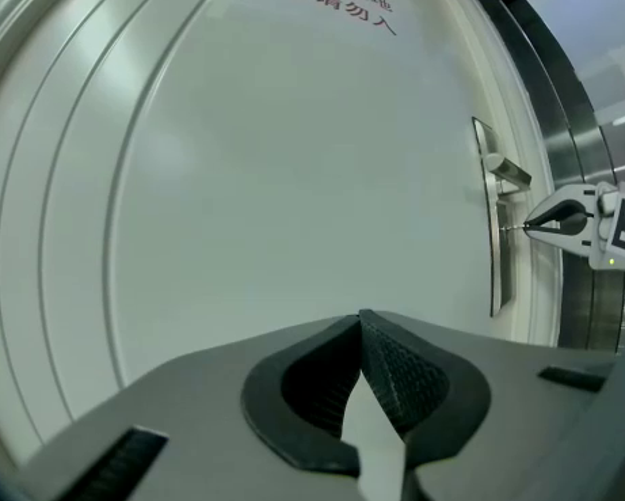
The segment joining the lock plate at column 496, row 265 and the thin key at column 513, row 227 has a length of 0.078 m.
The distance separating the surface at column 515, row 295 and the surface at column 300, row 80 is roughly 0.444 m.
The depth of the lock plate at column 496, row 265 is 0.230 m.
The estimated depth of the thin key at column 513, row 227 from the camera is 0.231 m.
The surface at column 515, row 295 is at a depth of 0.244 m.
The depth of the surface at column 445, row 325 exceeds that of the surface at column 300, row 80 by 0.049 m.
